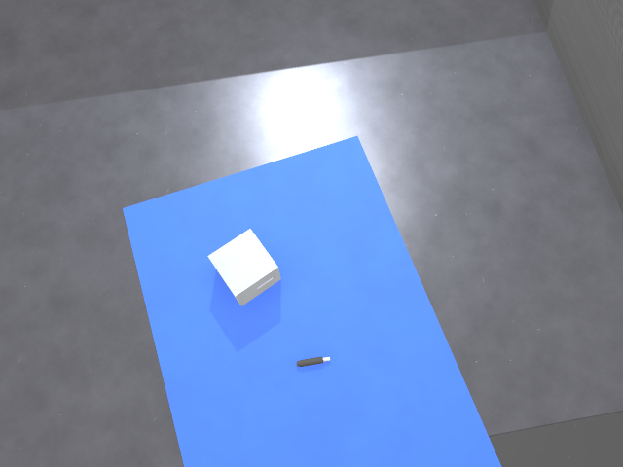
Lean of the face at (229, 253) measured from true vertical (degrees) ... 90 degrees
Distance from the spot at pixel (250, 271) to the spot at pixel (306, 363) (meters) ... 0.157 m
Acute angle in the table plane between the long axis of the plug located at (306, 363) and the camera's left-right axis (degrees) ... 9 degrees
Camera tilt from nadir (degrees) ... 20 degrees
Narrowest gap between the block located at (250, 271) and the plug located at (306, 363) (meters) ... 0.118 m
